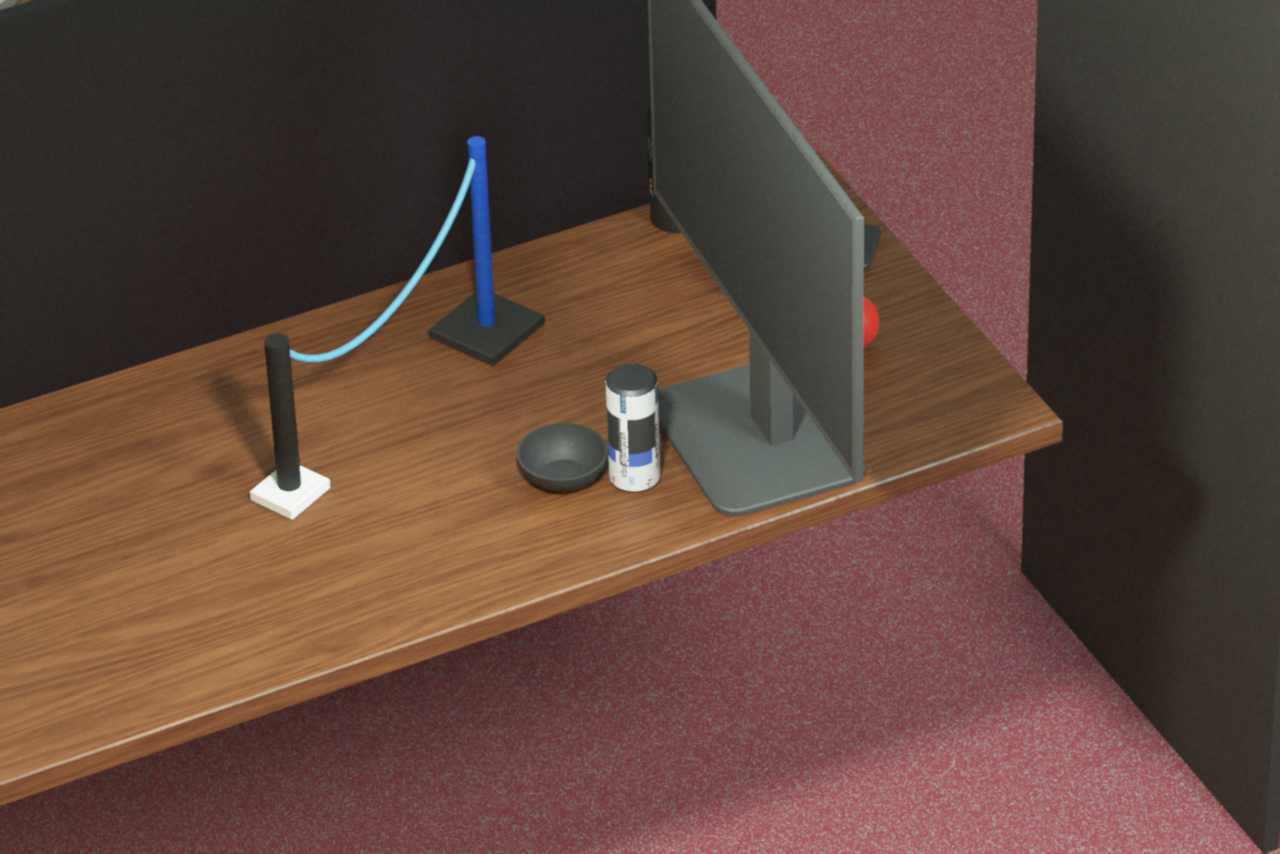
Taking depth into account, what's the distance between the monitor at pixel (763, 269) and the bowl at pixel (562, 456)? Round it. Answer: 0.3 m
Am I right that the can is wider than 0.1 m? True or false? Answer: False
